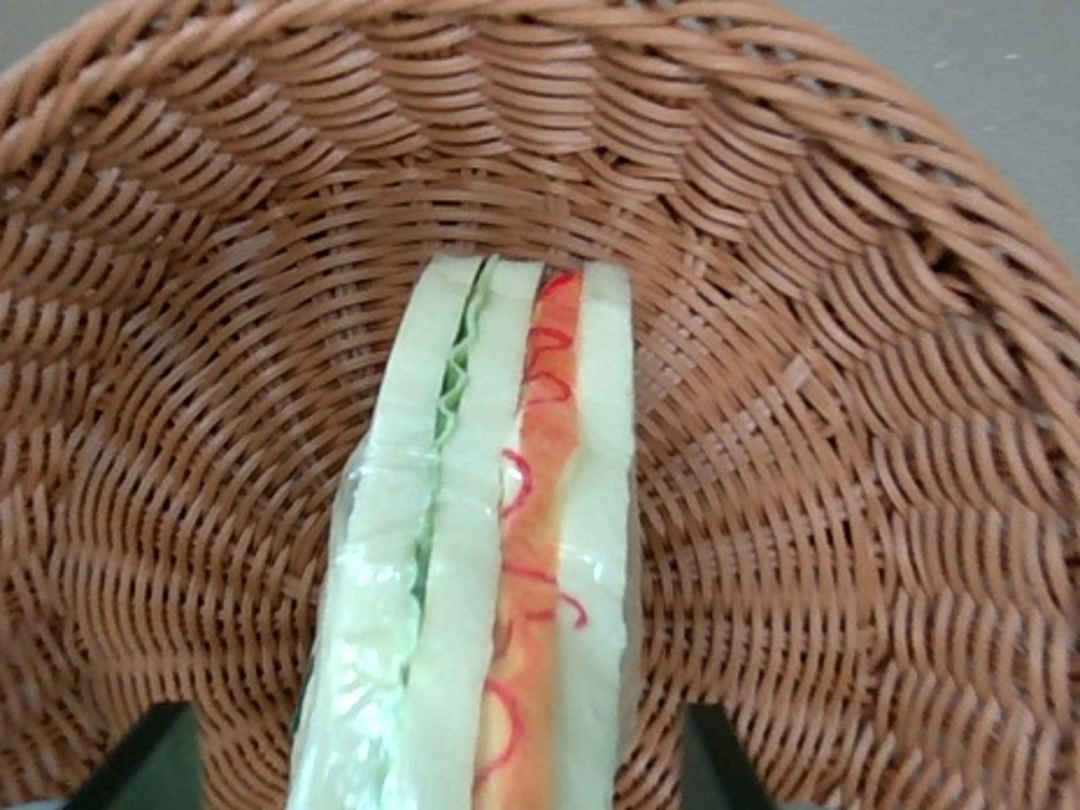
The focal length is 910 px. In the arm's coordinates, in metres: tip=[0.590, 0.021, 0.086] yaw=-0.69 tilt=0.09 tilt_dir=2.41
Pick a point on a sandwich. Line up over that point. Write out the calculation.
Sandwich: pixel (487, 608)
Spot straight below the gripper: (446, 724)
Offset right in the picture ≈ 0.009 m
Offset up in the picture ≈ 0.025 m
Picture right, in the arm's axes = (cos(yaw), sin(yaw)) = (cos(-0.69), sin(-0.69)) = (0.771, -0.637)
Picture up, in the arm's axes = (-sin(yaw), cos(yaw)) = (0.637, 0.771)
Move = offset right · picture right + offset up · picture up = 0.009 · (0.771, -0.637) + 0.025 · (0.637, 0.771) = (0.023, 0.014) m
Goal = tip + move = (0.590, 0.021) + (0.023, 0.014) = (0.613, 0.035) m
Length of the move = √(0.023² + 0.014²) = 0.027 m
Already lined up (within 0.02 m)? 0.027 ≥ 0.02, so no
